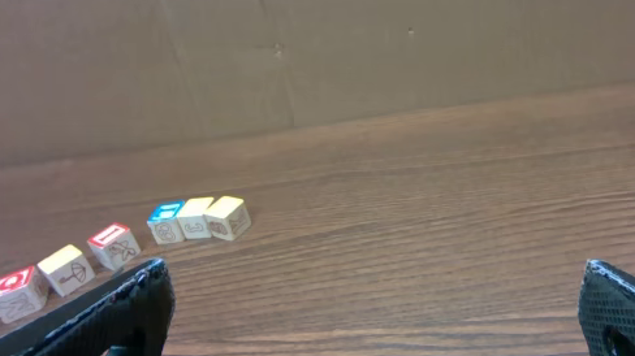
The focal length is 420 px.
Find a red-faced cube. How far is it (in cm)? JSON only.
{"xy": [17, 298], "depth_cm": 36.7}
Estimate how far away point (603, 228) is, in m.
0.350
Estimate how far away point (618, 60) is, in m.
0.575
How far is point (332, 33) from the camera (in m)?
0.583
